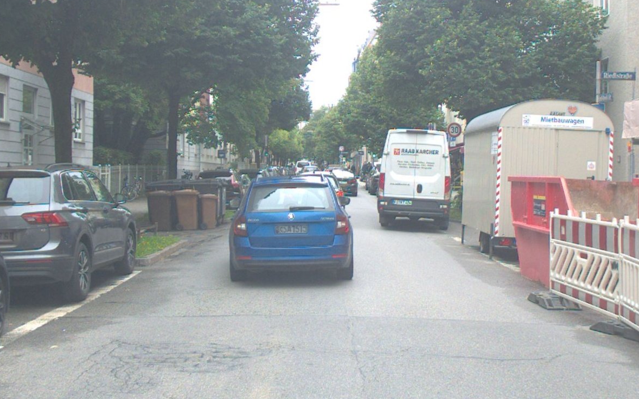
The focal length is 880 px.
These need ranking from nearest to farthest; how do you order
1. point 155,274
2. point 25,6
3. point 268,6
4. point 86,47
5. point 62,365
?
point 62,365
point 155,274
point 25,6
point 86,47
point 268,6

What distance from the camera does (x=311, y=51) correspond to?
92.2 ft

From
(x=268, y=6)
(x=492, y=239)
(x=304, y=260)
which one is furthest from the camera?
(x=268, y=6)

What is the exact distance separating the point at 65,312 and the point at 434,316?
4.11m

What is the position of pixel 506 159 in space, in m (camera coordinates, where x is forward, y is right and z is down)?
(16.28, 3.46, -0.70)

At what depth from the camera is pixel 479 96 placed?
2804 centimetres

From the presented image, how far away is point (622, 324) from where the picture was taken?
8.79 metres

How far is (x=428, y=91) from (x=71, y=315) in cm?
2074

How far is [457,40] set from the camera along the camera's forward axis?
28120 mm

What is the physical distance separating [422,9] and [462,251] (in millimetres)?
13710

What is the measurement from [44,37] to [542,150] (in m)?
9.44

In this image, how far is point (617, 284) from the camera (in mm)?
9259

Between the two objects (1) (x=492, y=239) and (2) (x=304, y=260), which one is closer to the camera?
(2) (x=304, y=260)

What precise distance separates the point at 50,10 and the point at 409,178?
10.8 meters

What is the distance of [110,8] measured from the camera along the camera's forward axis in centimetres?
1812

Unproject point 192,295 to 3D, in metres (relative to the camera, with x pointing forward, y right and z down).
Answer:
(11.08, -1.60, 1.15)

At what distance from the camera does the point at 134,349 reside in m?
7.62

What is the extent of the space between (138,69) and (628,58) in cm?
1603

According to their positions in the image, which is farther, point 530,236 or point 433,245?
point 433,245

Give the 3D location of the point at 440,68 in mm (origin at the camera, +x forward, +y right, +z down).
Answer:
(28602, 3944, -4089)

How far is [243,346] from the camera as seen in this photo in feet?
25.6

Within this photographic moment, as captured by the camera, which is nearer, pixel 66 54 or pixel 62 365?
pixel 62 365

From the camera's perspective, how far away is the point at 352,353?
747 centimetres
